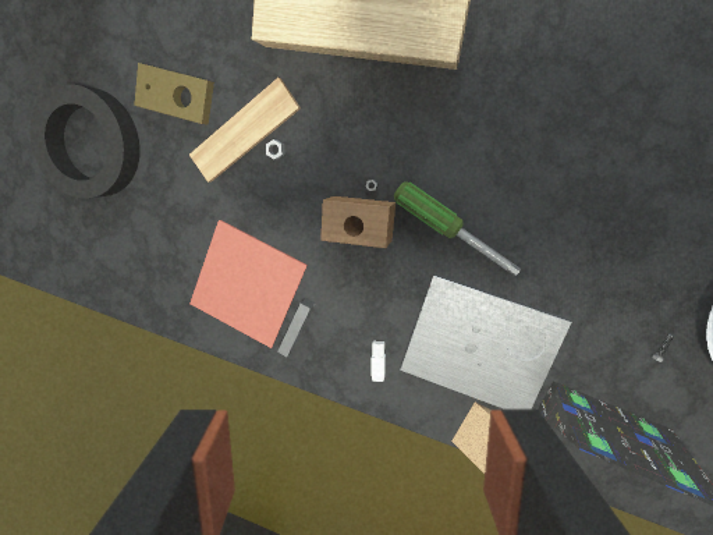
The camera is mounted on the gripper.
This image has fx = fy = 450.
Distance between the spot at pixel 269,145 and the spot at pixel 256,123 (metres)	0.024
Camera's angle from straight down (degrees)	19
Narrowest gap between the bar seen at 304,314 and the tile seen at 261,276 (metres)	0.011
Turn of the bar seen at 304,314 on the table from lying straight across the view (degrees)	64
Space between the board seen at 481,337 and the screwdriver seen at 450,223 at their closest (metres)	0.024
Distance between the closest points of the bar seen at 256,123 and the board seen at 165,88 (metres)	0.012
